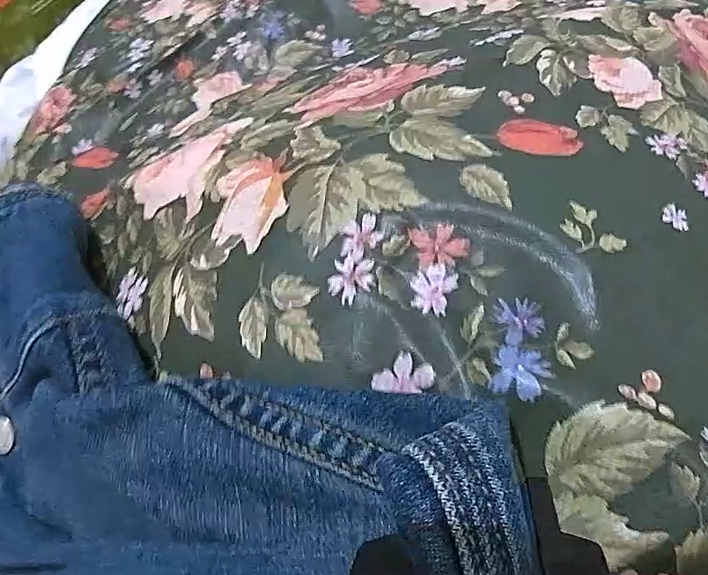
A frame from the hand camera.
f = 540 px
1. Can you see the jacket? (Y/N)
Y.
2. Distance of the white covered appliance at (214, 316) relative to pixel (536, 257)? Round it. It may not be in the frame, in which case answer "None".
None
